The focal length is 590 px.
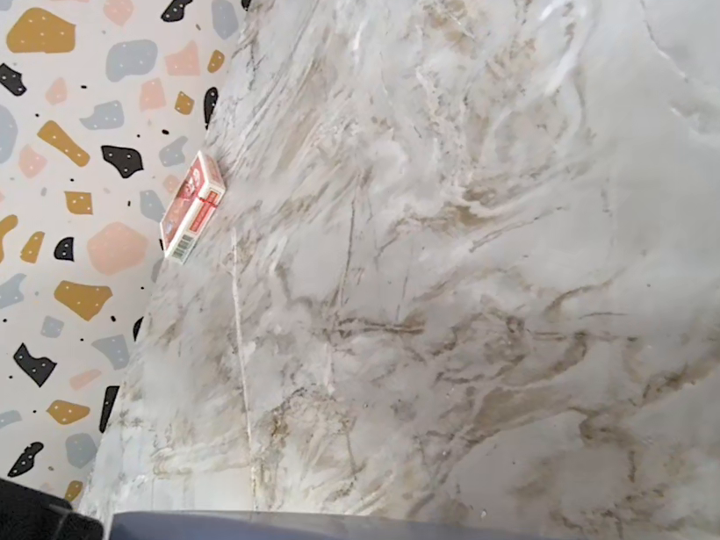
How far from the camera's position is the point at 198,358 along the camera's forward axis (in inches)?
20.39

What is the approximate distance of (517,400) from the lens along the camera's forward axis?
249mm

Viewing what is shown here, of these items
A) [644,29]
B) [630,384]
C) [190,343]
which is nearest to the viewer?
[630,384]

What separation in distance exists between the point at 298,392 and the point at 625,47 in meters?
0.260

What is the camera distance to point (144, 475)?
53.4 centimetres

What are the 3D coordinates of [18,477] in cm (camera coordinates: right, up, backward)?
(-37.8, -22.1, -68.4)

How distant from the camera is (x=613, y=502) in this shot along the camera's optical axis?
200 mm

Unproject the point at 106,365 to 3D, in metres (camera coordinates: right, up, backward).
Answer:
(-0.291, -0.110, -0.719)

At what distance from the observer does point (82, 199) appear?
696mm

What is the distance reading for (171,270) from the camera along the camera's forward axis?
2.086 ft

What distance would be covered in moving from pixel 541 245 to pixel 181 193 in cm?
44.2

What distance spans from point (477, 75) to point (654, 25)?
0.106 metres

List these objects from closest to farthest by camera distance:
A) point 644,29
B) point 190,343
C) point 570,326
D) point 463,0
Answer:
point 570,326
point 644,29
point 463,0
point 190,343

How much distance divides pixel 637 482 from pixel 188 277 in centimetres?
48.2

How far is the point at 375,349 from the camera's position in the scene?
33.7cm

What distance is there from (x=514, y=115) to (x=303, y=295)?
185mm

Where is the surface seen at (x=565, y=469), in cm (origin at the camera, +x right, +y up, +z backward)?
(8.2, -7.4, -22.0)

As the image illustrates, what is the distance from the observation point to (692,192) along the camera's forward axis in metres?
0.219

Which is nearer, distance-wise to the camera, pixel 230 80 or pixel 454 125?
pixel 454 125

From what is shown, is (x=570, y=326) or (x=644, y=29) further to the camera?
(x=644, y=29)

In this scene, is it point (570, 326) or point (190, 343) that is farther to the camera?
point (190, 343)

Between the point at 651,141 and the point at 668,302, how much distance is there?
6.8 centimetres

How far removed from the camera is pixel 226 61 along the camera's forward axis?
2.501 ft
